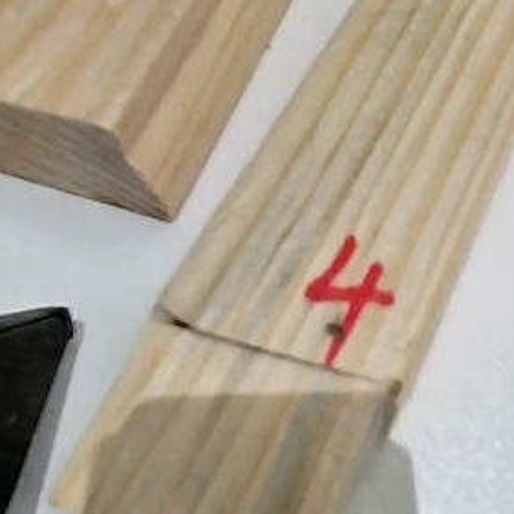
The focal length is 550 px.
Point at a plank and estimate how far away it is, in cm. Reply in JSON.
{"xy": [280, 352], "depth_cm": 8.4}
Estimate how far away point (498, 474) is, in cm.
9.1
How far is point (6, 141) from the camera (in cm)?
10.6
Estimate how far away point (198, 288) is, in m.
0.091
